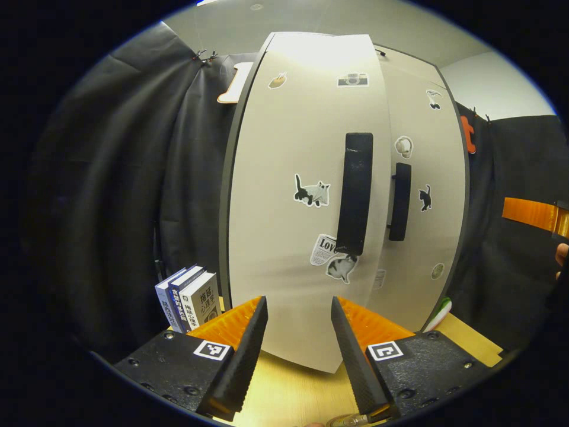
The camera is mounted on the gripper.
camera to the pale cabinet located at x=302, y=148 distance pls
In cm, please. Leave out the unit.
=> 17.7
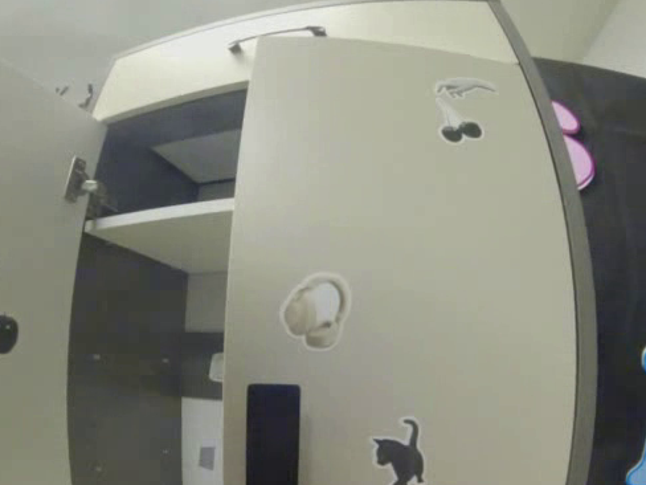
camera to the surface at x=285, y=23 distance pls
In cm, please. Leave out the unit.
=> 47.0
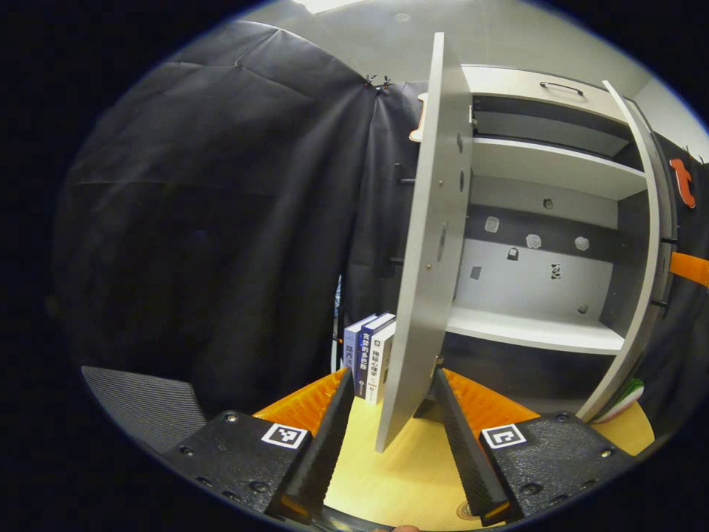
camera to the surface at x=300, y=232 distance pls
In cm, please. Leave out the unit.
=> 63.9
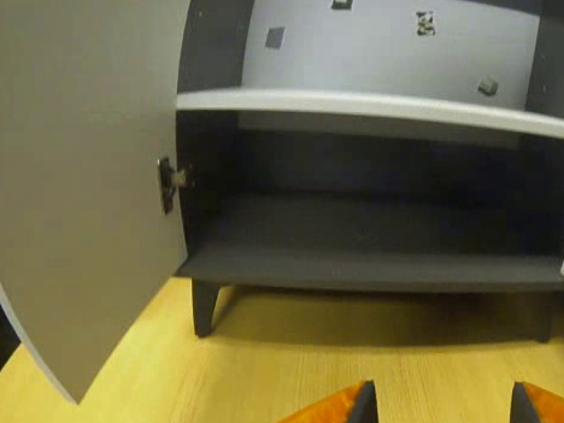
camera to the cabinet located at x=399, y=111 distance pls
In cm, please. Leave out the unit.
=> 32.6
